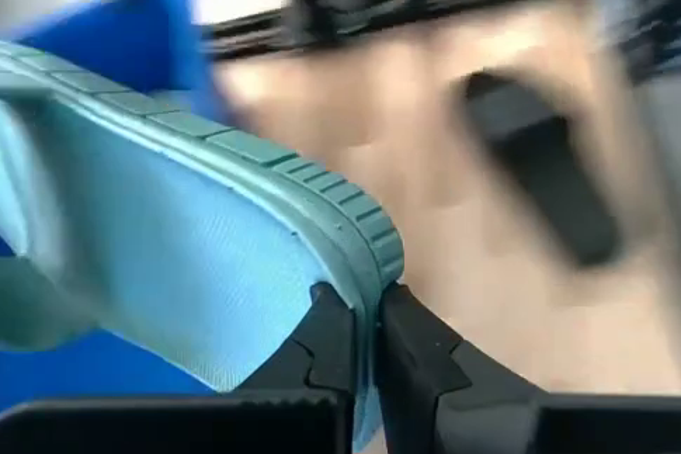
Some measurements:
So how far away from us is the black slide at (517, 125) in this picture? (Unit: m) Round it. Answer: 0.49 m
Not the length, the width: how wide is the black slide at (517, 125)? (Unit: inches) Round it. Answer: 3 in
